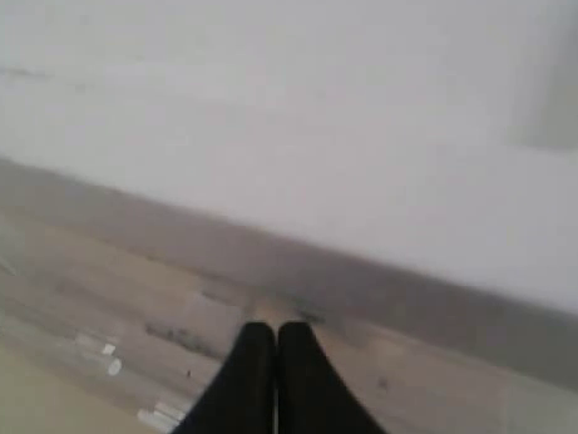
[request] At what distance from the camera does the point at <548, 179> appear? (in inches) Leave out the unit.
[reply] 2.8
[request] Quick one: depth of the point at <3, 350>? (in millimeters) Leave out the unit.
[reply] 394
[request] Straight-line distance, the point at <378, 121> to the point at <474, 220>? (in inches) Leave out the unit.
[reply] 1.0
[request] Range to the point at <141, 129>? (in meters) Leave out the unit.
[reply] 0.097
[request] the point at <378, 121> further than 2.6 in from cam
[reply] Yes
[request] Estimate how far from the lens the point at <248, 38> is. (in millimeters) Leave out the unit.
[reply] 110
